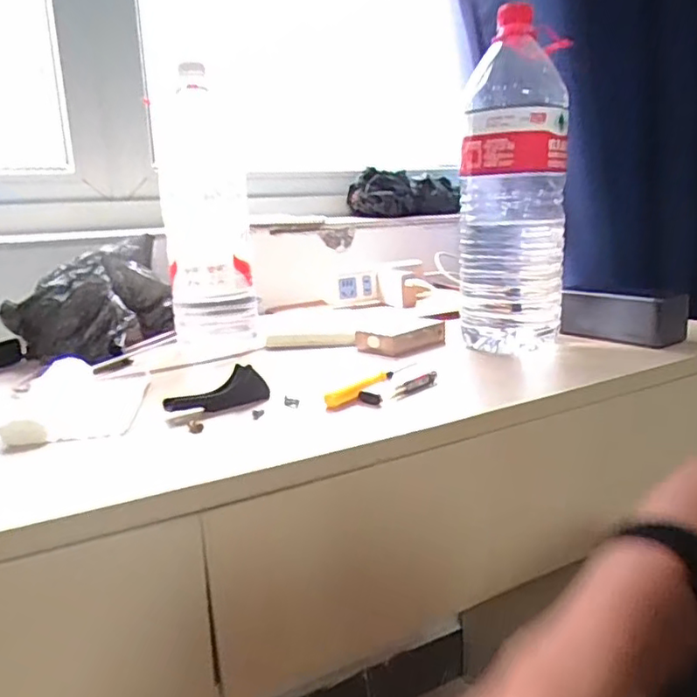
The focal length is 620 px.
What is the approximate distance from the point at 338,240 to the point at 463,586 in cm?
61.7

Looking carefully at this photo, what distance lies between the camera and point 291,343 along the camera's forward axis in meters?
0.696

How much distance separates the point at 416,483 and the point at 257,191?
68.4cm

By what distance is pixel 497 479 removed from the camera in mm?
474

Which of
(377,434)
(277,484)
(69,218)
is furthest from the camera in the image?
(69,218)

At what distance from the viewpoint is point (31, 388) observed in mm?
571

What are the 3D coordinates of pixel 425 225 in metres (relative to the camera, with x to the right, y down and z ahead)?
(0.131, -0.211, 1.057)

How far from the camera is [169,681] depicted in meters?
0.392

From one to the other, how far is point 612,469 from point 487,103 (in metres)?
0.351

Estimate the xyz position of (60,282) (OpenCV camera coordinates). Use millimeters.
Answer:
(-299, -68, 654)

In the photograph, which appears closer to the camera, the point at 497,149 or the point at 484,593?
the point at 484,593

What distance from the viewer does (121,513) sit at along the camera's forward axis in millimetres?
356

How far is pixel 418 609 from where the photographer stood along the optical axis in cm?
47.1

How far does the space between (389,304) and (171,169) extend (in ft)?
1.213

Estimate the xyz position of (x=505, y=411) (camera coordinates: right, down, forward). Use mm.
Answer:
(119, 48, 469)

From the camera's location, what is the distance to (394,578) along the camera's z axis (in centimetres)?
45.6

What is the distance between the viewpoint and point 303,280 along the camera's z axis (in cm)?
95.8

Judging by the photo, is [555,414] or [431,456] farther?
[555,414]

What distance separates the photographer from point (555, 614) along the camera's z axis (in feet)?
0.824

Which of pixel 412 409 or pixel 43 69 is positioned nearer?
pixel 412 409

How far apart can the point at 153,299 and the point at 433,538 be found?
1.582 ft

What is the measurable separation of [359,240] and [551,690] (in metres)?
0.834

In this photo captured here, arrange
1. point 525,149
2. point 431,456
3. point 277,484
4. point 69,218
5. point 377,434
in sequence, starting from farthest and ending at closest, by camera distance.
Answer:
point 69,218, point 525,149, point 377,434, point 431,456, point 277,484
